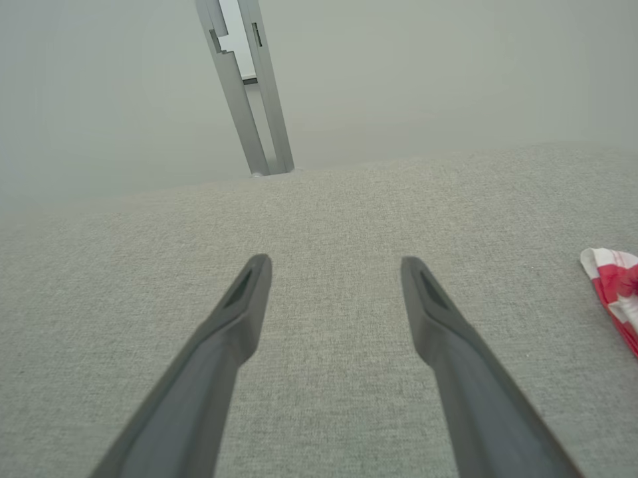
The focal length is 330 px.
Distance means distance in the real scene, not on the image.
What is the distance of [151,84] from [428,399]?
66.4 centimetres

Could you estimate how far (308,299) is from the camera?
0.204 m

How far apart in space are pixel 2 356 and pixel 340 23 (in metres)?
0.576

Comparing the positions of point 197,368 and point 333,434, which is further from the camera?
point 333,434

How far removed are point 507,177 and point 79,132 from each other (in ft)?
2.456

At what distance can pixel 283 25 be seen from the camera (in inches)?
20.56

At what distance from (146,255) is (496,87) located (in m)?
0.613

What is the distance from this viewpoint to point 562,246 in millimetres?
211

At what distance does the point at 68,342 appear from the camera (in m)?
0.207

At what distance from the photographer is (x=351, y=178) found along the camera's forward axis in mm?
337

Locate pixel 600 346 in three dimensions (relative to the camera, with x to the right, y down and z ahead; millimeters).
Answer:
(138, 53, 155)

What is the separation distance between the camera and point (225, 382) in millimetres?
71

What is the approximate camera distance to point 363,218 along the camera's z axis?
26.5 cm

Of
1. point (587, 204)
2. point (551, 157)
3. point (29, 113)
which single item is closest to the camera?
point (587, 204)

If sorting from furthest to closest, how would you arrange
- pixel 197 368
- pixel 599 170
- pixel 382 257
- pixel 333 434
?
pixel 599 170, pixel 382 257, pixel 333 434, pixel 197 368

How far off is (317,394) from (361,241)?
116 millimetres

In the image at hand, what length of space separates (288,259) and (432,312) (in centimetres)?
16.3

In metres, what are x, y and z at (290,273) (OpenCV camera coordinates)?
(-0.019, 0.024, 0.225)

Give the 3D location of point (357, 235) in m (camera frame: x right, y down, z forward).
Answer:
(0.030, -0.003, 0.248)

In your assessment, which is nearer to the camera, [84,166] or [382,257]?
[382,257]

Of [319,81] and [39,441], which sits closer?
[39,441]

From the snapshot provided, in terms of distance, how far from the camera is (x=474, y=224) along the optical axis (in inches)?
9.45

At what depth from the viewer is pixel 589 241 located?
21.1 centimetres
